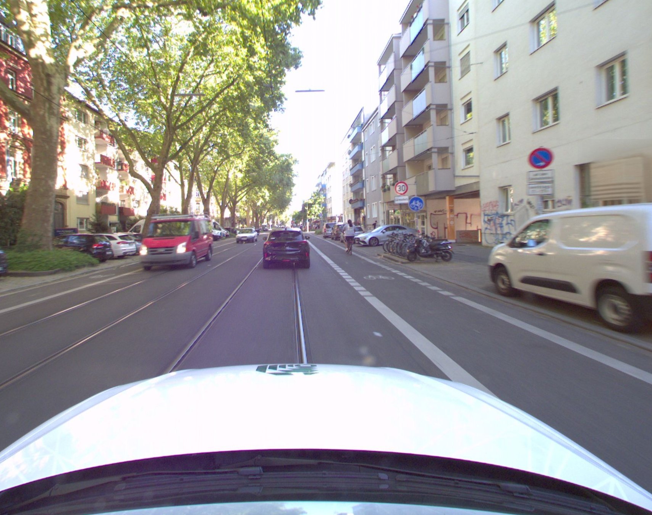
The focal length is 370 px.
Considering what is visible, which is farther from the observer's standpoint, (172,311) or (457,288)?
(457,288)

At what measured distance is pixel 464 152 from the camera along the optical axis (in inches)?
931

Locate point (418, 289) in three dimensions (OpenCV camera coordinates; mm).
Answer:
(2127, 732, 9283)

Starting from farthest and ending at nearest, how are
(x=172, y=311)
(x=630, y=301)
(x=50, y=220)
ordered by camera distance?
(x=50, y=220), (x=172, y=311), (x=630, y=301)

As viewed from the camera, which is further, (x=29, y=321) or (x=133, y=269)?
(x=133, y=269)

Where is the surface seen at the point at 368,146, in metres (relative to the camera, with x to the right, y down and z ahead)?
(5.20, -14.46, 48.73)

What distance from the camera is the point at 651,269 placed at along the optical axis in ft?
17.7

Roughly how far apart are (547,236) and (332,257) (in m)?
11.6

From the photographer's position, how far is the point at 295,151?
6879cm

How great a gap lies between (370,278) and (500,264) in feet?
11.1

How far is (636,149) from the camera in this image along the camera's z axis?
1232 centimetres

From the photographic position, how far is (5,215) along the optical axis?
2005 centimetres

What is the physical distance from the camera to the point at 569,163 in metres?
15.0

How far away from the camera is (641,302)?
18.1 feet

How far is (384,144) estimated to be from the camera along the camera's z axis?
36.4m

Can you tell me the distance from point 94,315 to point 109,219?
4097 centimetres

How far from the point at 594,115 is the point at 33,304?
698 inches

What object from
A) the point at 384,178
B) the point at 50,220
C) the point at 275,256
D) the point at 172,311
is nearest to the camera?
the point at 172,311

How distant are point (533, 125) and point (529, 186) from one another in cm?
771

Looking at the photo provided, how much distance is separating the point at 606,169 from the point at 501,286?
8.84 m

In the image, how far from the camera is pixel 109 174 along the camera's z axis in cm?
4053

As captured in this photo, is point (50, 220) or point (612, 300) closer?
point (612, 300)

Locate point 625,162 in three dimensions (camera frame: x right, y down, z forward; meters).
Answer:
(9.54, -3.11, 13.03)
